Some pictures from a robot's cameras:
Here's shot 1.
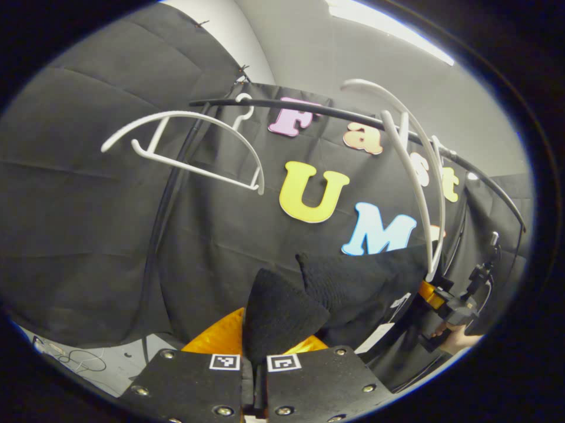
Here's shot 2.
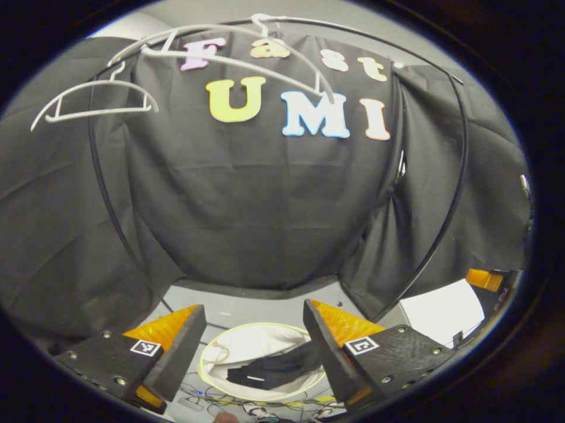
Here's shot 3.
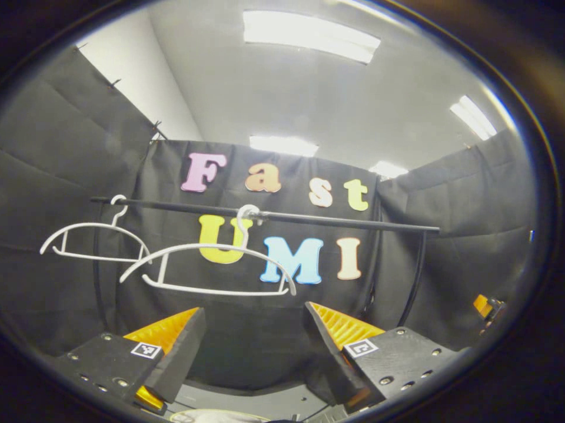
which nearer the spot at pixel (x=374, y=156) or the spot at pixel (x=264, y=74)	The spot at pixel (x=264, y=74).
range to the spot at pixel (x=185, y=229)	101.1 centimetres.
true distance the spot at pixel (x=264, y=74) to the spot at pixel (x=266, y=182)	175.7 centimetres.
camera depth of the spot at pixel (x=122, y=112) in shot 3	75.1 centimetres.
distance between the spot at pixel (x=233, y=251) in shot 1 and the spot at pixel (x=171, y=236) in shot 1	41.0 centimetres.
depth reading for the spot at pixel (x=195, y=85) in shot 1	74.5 centimetres.
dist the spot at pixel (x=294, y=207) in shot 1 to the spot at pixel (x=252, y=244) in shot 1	32.2 centimetres.
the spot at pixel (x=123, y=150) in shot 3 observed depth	88.3 centimetres.
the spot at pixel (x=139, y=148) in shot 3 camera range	105.7 centimetres.
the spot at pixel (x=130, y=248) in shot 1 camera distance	66.3 centimetres.
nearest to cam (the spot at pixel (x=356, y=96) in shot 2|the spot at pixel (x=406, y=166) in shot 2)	The spot at pixel (x=356, y=96) in shot 2.
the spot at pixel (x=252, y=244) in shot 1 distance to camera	101.6 centimetres.
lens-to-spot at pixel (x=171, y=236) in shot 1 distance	99.7 centimetres.
